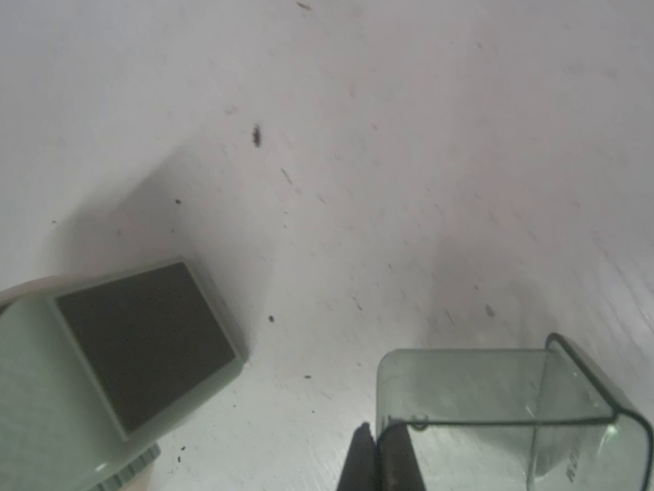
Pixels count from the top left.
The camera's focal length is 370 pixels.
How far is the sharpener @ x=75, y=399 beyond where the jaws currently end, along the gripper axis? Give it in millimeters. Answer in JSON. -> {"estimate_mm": 5}
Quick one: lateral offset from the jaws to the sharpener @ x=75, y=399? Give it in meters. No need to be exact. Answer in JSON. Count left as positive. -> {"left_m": 0.08}
